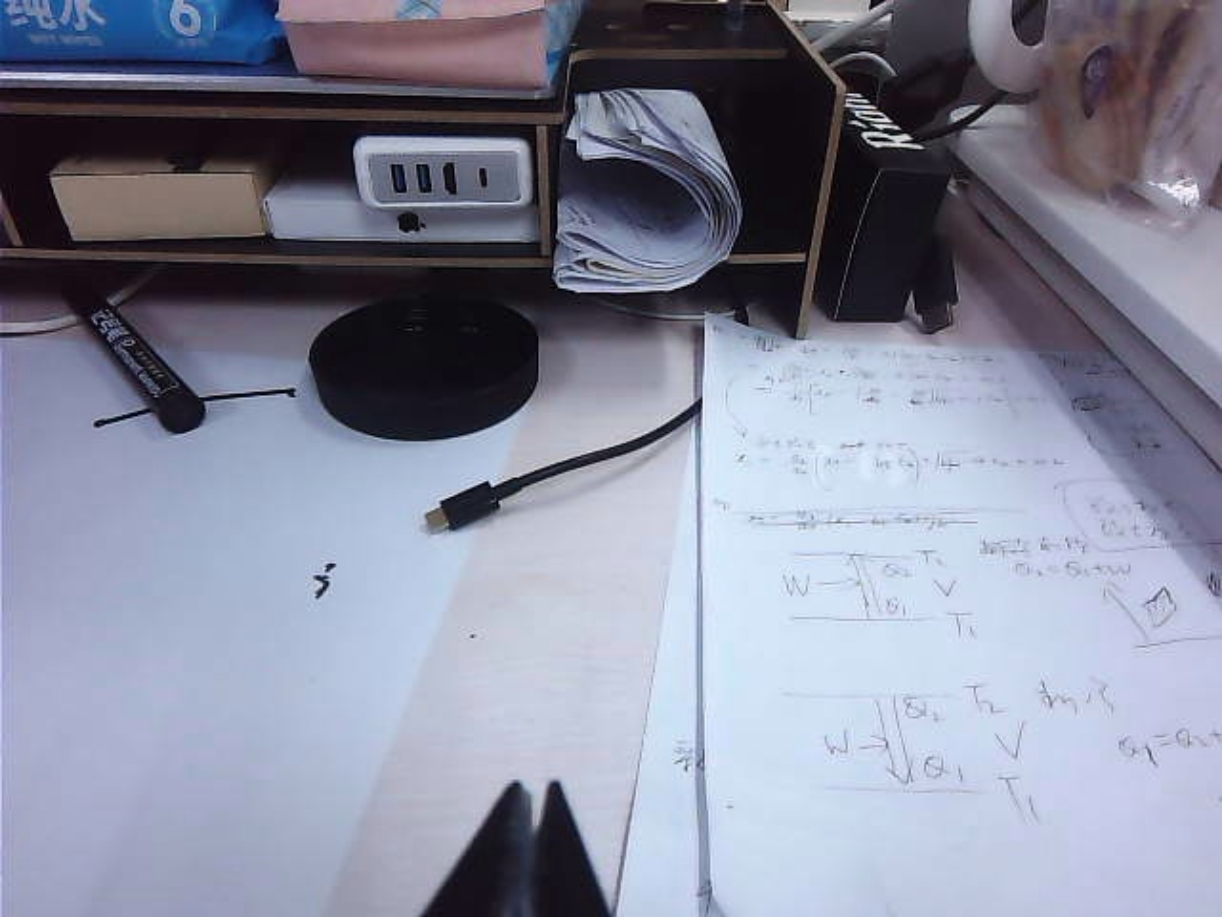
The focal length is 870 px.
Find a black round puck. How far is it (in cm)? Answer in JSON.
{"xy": [424, 365], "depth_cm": 39.3}
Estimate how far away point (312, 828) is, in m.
0.222
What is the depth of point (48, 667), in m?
0.261
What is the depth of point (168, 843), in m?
0.218
